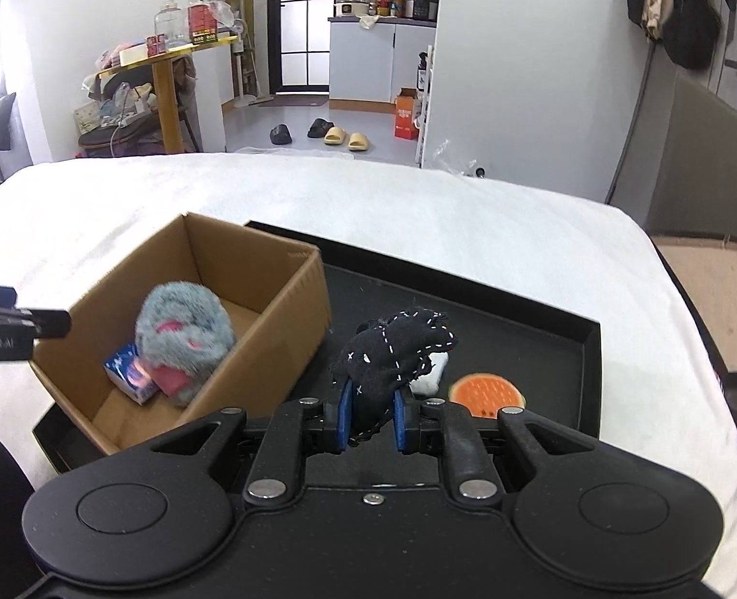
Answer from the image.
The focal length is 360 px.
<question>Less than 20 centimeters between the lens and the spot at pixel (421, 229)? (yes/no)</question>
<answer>no</answer>
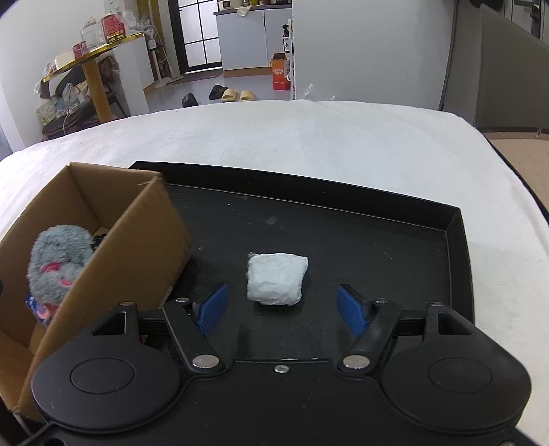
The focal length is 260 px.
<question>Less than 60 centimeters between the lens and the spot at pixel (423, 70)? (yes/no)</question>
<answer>no</answer>
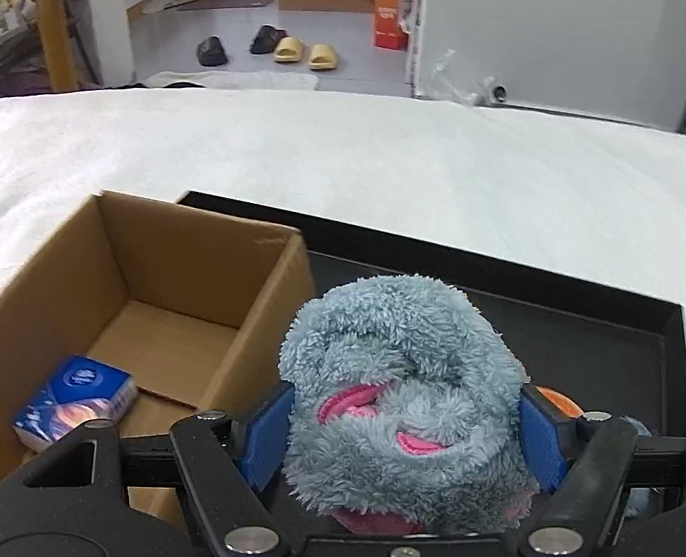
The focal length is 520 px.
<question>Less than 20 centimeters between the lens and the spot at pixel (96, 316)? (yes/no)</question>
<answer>no</answer>
